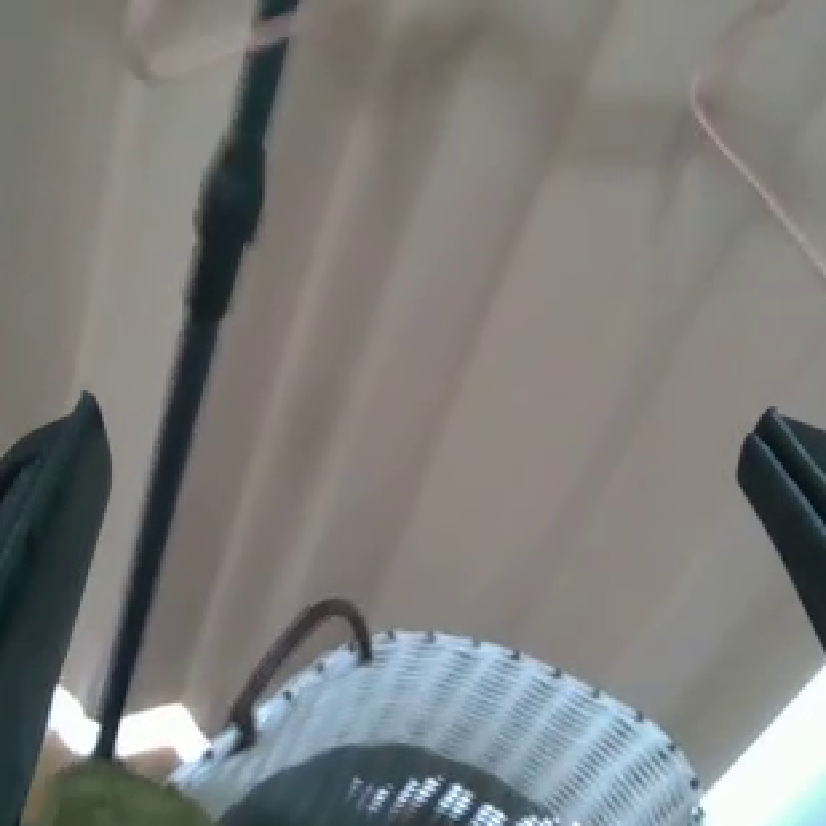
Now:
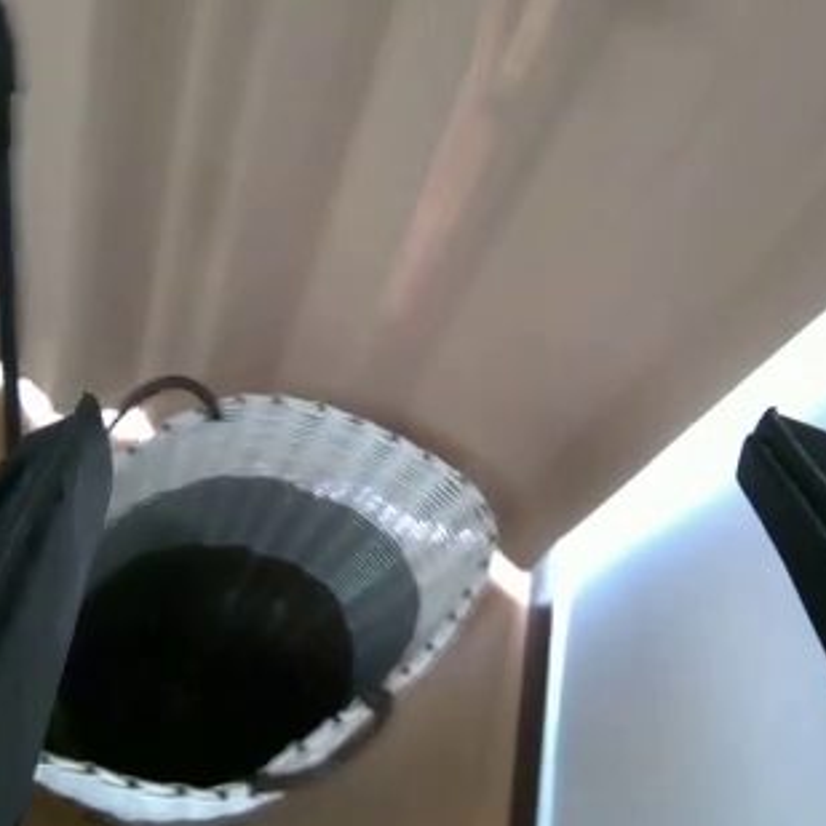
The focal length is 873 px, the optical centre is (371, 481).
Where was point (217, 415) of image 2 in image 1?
[367, 656]
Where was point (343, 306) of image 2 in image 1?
[435, 558]
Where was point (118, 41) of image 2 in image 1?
[243, 277]
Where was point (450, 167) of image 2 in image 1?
[565, 392]
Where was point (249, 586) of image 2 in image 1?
out of view
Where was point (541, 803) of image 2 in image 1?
out of view
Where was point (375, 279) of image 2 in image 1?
[474, 523]
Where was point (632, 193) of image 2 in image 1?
[744, 408]
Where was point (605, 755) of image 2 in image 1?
out of view
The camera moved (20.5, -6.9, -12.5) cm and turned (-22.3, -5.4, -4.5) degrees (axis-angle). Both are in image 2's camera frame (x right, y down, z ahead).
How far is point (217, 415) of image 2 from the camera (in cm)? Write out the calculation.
In image 1: (367, 656)
Lens distortion: small
Corrected for the turn = (367, 656) rotated by (22.3, 5.4, 4.5) degrees = (450, 314)
Disparity in x = 450 - 217 = 233 px
Pixels from centre = 450 - 371 = 79 px
Depth = (focal length * move right - pixels from centre * move ahead) / disparity = (873 * 20.5 - 79 * (-12.5)) / 233 = (17896.5 - (-987.5)) / 233 = 18884 / 233 = 81.0 cm
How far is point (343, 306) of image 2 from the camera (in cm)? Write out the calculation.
In image 1: (435, 558)
Lens distortion: small
Corrected for the turn = (435, 558) rotated by (22.3, 5.4, 4.5) degrees = (531, 217)
Disparity in x = 531 - 343 = 188 px
Pixels from centre = 531 - 371 = 160 px
Depth = (focal length * move right - pixels from centre * move ahead) / disparity = (873 * 20.5 - 160 * (-12.5)) / 188 = (17896.5 - (-2000)) / 188 = 19896.5 / 188 = 105.8 cm
